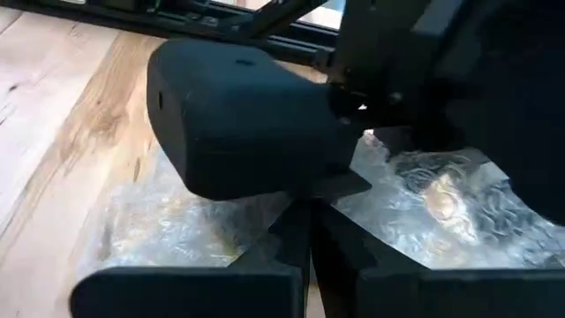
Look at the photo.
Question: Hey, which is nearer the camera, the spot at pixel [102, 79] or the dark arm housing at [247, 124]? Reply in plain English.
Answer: That would be the dark arm housing at [247, 124].

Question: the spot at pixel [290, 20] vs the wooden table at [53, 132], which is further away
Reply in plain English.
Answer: The spot at pixel [290, 20], it's more distant.

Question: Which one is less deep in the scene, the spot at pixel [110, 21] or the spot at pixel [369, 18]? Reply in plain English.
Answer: The spot at pixel [369, 18], by the look of it.

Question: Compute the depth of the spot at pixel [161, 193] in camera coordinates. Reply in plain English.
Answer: It's about 18.2 cm away.

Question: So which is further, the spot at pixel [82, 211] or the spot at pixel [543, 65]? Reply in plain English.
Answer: The spot at pixel [82, 211] is further.

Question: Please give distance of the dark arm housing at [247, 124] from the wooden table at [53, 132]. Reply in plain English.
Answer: Looks like 19.8 cm.

